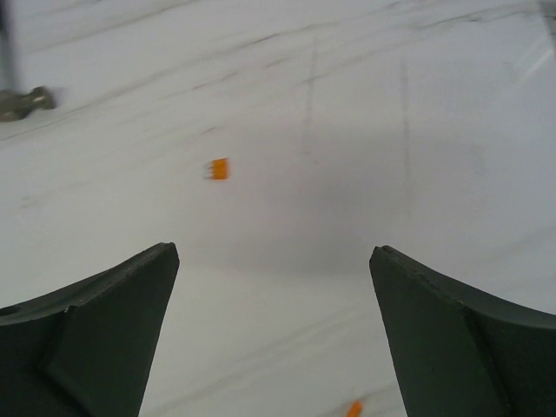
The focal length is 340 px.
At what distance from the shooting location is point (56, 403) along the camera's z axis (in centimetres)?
7.5

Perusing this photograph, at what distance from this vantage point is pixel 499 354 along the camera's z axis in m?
0.06

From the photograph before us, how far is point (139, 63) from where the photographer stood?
0.33 m

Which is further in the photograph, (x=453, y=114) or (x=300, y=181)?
(x=453, y=114)

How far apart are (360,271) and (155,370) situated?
6.31 inches

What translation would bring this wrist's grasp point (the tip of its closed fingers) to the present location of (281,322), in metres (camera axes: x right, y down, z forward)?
(0.006, 0.062, 0.094)

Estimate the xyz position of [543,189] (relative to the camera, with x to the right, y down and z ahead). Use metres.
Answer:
(0.226, -0.018, 0.291)

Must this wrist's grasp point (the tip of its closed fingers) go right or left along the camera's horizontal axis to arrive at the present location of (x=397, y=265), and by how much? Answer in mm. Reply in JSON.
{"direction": "right", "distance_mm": 45}

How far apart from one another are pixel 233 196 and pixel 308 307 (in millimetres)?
106

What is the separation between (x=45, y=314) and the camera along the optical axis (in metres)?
0.07

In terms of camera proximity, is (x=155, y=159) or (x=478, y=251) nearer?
(x=478, y=251)

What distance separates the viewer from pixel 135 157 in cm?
29.3

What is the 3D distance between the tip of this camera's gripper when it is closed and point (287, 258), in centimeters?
11.5

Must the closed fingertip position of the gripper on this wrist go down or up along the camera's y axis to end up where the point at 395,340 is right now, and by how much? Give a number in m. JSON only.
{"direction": "down", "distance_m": 0.027}

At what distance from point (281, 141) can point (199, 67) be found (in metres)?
0.12

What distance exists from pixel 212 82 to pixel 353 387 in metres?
0.28

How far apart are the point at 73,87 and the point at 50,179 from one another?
9.9 cm

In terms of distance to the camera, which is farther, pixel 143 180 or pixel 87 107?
pixel 87 107

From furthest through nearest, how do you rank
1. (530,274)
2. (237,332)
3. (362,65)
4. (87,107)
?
1. (362,65)
2. (87,107)
3. (530,274)
4. (237,332)

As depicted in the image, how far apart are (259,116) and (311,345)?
0.652ft

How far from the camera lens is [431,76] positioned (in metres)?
0.34

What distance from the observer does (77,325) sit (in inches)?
3.16

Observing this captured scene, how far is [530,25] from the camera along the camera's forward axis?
366mm

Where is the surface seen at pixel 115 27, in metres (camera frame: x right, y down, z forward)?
(-0.171, -0.191, 0.351)

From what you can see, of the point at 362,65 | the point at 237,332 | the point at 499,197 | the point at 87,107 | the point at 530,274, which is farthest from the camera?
the point at 362,65

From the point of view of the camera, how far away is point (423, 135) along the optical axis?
309 millimetres

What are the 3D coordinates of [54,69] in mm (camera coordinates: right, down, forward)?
(-220, -138, 328)
